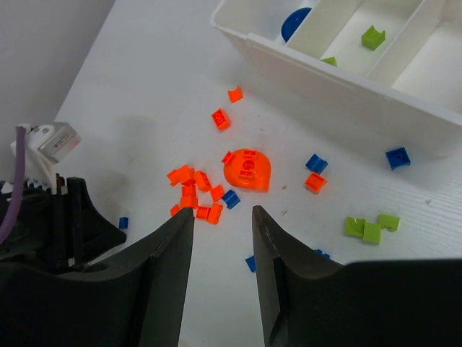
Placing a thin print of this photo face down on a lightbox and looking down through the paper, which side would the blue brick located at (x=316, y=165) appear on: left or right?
left

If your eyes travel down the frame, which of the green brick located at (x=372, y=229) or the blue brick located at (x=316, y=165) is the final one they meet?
the green brick

